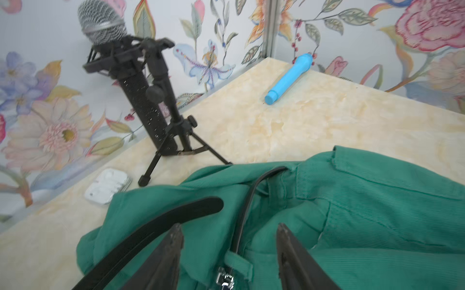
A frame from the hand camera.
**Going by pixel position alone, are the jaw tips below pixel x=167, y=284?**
no

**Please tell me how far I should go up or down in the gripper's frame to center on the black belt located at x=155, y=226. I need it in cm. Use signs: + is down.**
8.8

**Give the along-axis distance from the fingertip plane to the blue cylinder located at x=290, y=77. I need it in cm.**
41.3

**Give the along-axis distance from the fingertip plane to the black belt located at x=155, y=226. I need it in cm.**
7.1

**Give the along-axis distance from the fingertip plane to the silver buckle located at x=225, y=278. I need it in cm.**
2.6

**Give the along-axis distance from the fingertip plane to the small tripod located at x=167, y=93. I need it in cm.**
15.7

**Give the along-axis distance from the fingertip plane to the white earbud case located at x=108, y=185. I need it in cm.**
15.6

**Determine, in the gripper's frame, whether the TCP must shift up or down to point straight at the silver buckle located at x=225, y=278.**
down

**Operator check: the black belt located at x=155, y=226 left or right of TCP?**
left

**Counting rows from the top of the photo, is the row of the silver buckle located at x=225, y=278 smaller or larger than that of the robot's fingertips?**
larger

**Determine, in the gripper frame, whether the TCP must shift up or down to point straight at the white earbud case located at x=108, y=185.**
down

